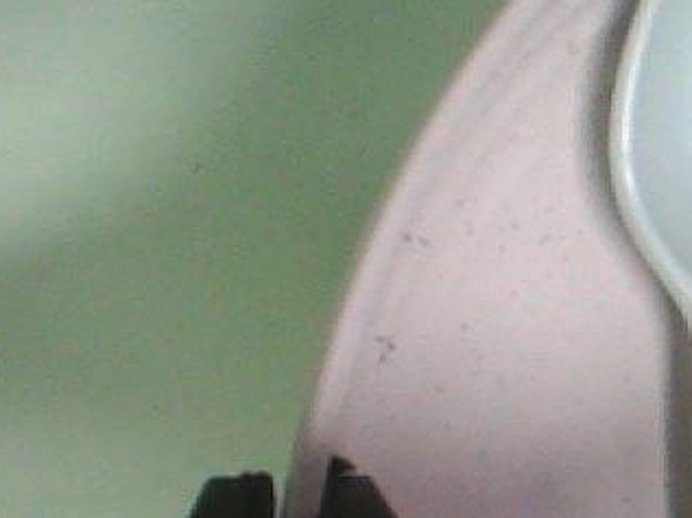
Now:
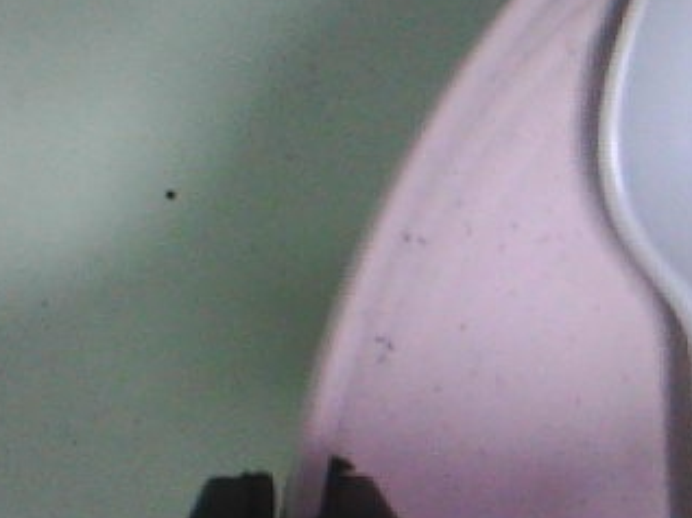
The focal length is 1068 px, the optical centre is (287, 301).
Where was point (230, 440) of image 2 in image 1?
[435, 26]
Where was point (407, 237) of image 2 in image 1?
moved
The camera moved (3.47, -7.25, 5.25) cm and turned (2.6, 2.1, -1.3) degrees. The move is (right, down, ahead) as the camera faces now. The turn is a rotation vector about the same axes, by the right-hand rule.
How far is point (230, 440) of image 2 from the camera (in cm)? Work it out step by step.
Match in image 1: (435, 26)
Lens distortion: small
Corrected for the turn = (435, 26) rotated by (-2.6, -2.1, 1.3) degrees = (400, 81)
Shift in y = 81 - 440 = -359 px
Pixels from centre = 81 - 301 = -220 px
Depth = (focal length * move down - pixels from centre * move ahead) / shift = (1068 * (-7.25) - (-220) * 5.25) / (-359) = (-7743 - (-1155)) / (-359) = -6588 / (-359) = 18.4 cm
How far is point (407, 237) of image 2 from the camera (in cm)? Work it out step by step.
Match in image 1: it moved, so can't triangulate
Depth by eye ~ 14.2 cm
